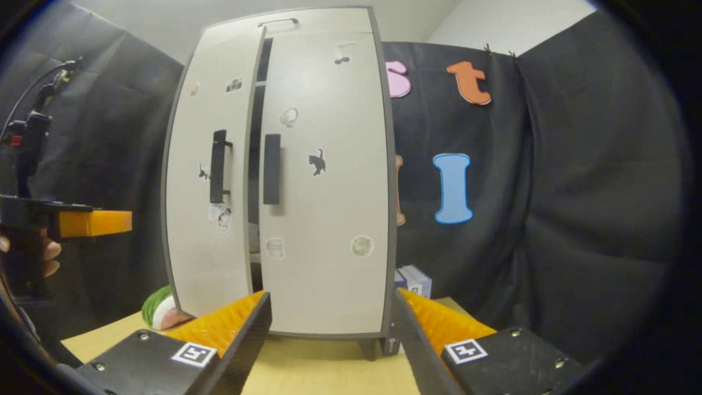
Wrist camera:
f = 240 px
ok so pixel <452, 112> and pixel <343, 88>, which one is further away from the camera in this shot
A. pixel <452, 112>
B. pixel <343, 88>
=> A
I need to know if pixel <375, 73> is closer than 89 cm to the camera.
A. No
B. Yes
=> B
Which of these two is further from the camera: pixel <288, 114>, pixel <165, 108>?
A. pixel <288, 114>
B. pixel <165, 108>
=> B
What distance is pixel <473, 285> from the camera at?
A. 197.1 cm
B. 44.4 cm
C. 415.3 cm
D. 93.5 cm
=> D
